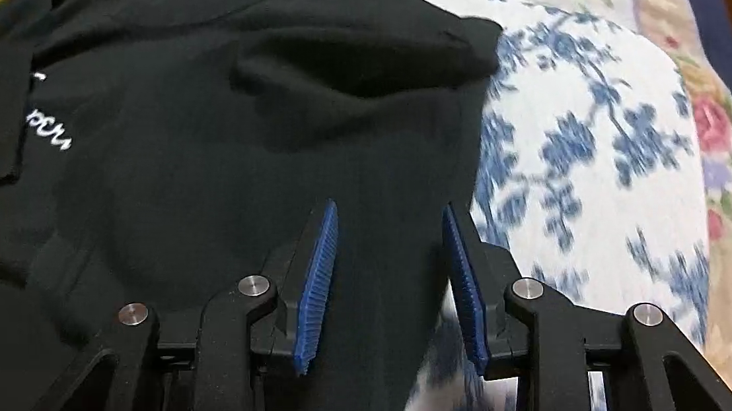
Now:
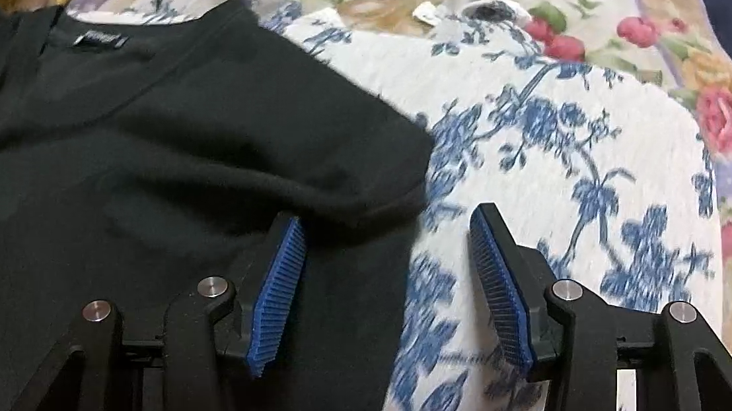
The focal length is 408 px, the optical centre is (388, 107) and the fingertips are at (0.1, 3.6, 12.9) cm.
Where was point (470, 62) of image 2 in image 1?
[515, 6]
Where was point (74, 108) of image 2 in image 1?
[181, 13]
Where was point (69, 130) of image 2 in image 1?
[172, 31]
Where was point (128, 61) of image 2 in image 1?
out of view
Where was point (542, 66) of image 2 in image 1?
[564, 14]
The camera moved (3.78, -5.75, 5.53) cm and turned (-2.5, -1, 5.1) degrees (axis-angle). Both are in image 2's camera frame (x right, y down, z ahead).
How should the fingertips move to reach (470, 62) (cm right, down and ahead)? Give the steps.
In image 1: (515, 6)
Lens distortion: too large to triangulate
Depth ≈ 17.3 cm
Right of the camera = (x − centre x) × depth ÷ focal length = (470 − 388) × 17.3 ÷ 408 = 3.5 cm
Down from the camera = (y − centre y) × depth ÷ focal length = (62 − 107) × 17.3 ÷ 408 = -1.9 cm
Offset = (right, down, depth) − fingertips = (3.5, -1.9, 17.3) − (0.1, 3.6, 12.9) = (3.4, -5.5, 4.4) cm
Between the fingers? no
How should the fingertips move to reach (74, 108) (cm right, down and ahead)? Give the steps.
In image 1: (181, 13)
Lens distortion: too large to triangulate
Depth ≈ 17.2 cm
Right of the camera ≈ -16.9 cm
Down from the camera ≈ 0.1 cm
Offset = (right, down, depth) − fingertips = (-16.9, 0.1, 17.2) − (0.1, 3.6, 12.9) = (-17.0, -3.5, 4.3) cm
Between the fingers? no
